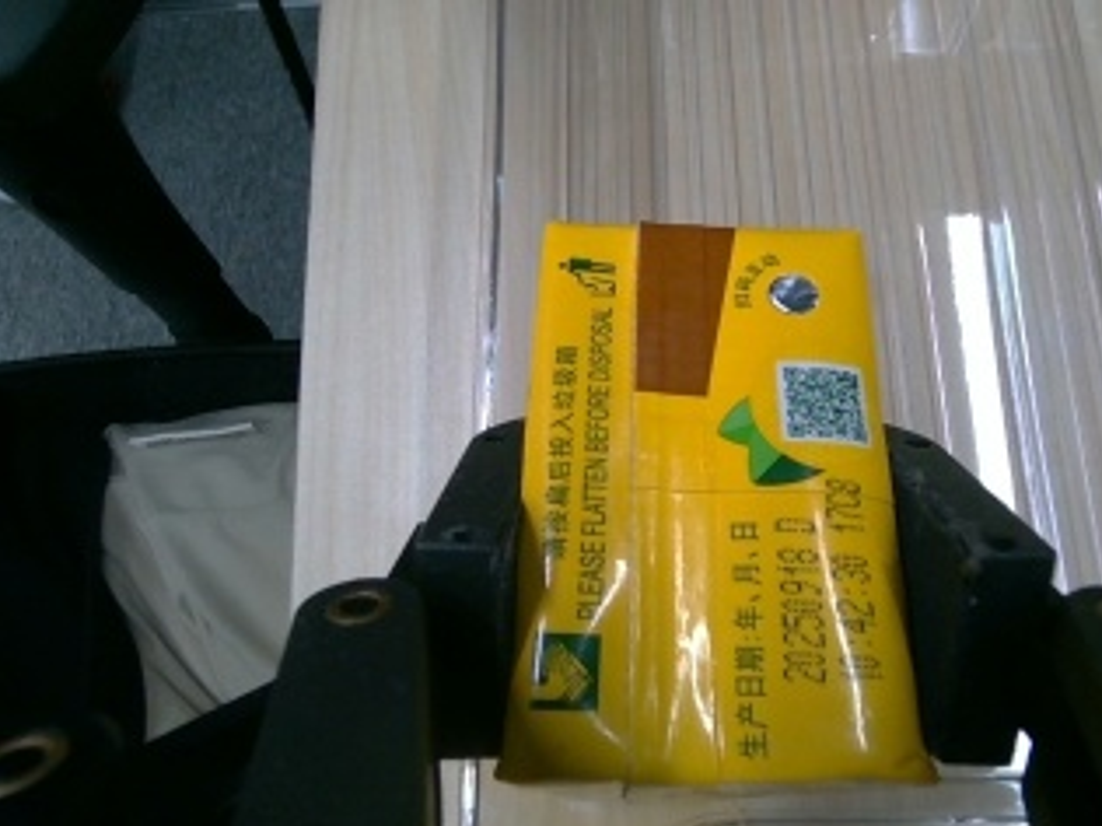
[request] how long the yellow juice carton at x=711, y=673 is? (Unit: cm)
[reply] 5.6
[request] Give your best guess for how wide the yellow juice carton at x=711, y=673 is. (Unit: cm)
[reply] 3.5
